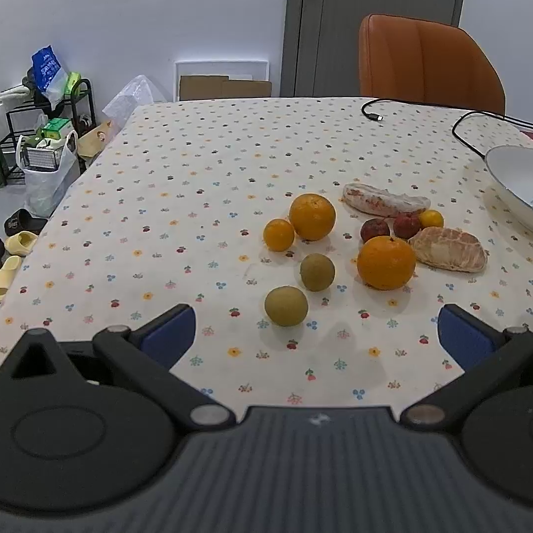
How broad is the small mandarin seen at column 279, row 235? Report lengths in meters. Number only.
0.026
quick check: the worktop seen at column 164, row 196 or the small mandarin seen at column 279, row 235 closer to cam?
small mandarin
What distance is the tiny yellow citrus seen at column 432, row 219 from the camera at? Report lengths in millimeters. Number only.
329
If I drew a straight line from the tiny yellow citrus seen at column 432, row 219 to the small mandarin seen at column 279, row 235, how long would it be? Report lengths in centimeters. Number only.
14.1
